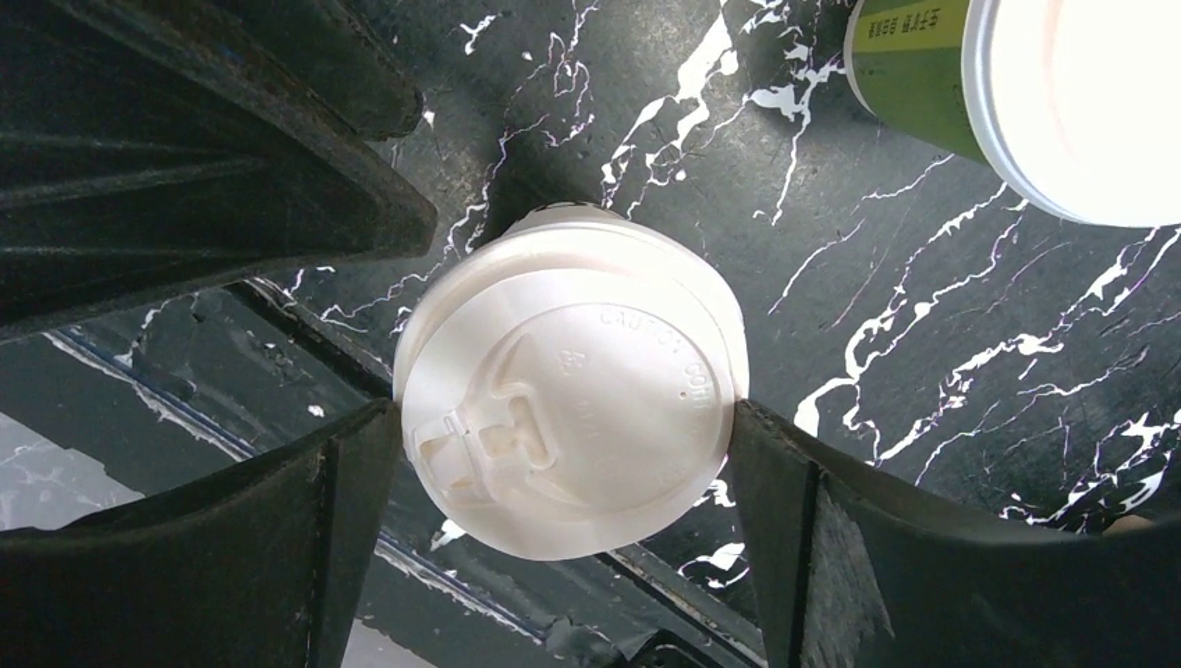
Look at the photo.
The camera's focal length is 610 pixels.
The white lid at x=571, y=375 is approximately 8 centimeters in width.
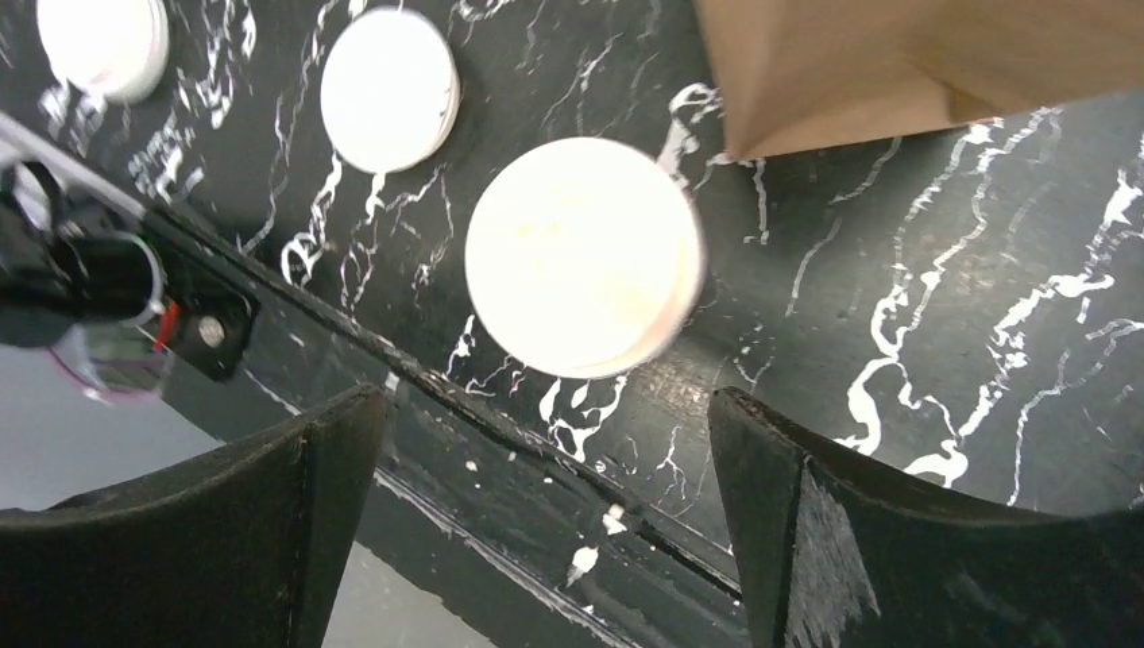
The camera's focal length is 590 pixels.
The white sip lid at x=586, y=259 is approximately 9 centimeters in width.
